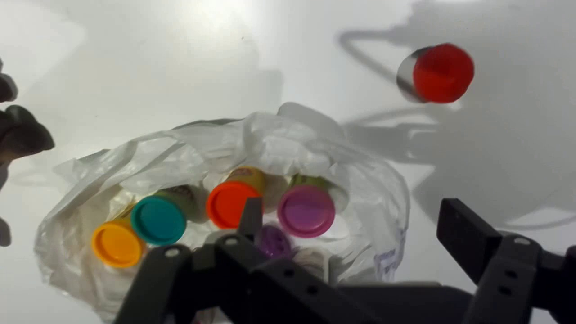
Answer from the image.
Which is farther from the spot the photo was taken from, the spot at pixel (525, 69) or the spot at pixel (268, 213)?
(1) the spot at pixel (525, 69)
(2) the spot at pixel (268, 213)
(2) the spot at pixel (268, 213)

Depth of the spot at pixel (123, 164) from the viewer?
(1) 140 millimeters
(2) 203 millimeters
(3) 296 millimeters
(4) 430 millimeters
(3) 296 millimeters

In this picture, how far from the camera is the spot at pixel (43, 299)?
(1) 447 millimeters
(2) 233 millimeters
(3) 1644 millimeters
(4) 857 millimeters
(1) 447 millimeters

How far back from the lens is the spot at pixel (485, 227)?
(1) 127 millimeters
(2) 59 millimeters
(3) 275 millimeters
(1) 127 millimeters

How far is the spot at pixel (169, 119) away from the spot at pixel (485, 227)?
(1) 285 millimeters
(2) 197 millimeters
(1) 285 millimeters

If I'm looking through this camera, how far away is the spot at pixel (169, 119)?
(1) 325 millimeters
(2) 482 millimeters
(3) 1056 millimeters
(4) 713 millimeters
(1) 325 millimeters

